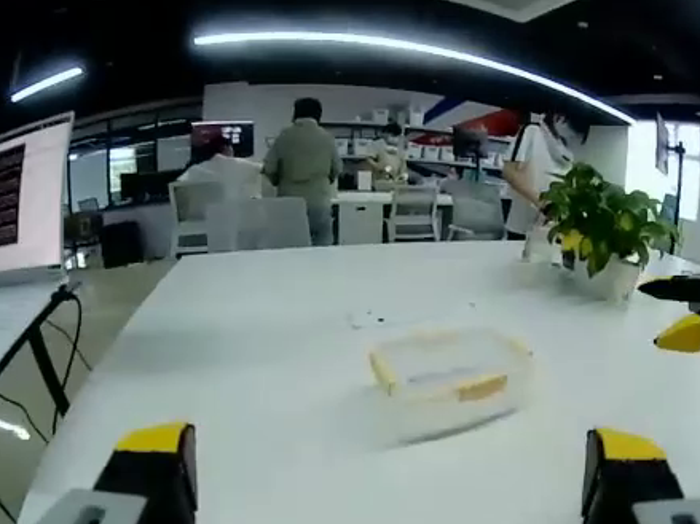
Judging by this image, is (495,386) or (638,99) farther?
(638,99)

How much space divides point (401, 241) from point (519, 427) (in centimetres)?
300.2

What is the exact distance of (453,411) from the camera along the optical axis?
32.8 cm

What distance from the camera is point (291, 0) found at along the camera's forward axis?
2.859 m

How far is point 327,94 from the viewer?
5.412 meters

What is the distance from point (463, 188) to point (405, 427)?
257.9 cm

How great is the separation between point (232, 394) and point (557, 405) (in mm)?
422

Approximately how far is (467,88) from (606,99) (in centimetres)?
271.0

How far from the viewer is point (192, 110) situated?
4881mm

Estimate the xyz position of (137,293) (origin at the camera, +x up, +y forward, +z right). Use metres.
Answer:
(-0.297, 2.964, -2.206)

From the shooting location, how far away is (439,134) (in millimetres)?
5951

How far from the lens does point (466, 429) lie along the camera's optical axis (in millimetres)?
328

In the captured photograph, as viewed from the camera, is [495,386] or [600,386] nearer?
[495,386]

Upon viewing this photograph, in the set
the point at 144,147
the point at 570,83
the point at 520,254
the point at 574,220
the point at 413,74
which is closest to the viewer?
the point at 574,220

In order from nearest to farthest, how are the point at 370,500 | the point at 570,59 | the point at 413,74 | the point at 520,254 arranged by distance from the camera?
the point at 370,500 → the point at 520,254 → the point at 570,59 → the point at 413,74

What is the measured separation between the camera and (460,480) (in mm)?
257

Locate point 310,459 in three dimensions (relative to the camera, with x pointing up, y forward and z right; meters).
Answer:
(-0.196, 0.294, -0.045)

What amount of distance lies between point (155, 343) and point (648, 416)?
77.4 centimetres

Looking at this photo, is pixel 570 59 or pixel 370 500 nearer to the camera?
pixel 370 500

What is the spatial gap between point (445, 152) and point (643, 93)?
387.2cm

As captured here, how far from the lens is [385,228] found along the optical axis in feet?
10.767

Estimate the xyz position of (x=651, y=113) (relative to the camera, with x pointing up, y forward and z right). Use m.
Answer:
(2.757, 3.665, 5.150)

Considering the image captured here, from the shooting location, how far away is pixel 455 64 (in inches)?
192.24
